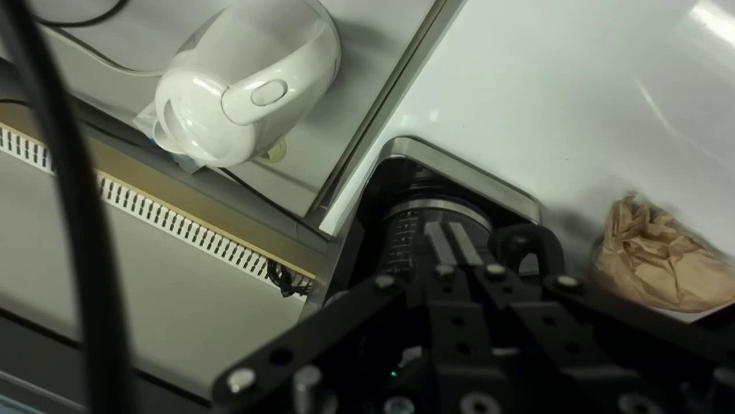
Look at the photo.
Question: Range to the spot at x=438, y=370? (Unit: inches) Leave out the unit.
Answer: 3.3

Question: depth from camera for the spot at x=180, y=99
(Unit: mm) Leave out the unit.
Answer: 392

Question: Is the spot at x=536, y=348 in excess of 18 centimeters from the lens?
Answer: no

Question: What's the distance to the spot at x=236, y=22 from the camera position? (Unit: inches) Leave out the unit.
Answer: 19.9

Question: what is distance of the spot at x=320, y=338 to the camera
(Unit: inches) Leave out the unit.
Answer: 3.8

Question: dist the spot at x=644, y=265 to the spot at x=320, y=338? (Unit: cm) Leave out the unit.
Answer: 45.5

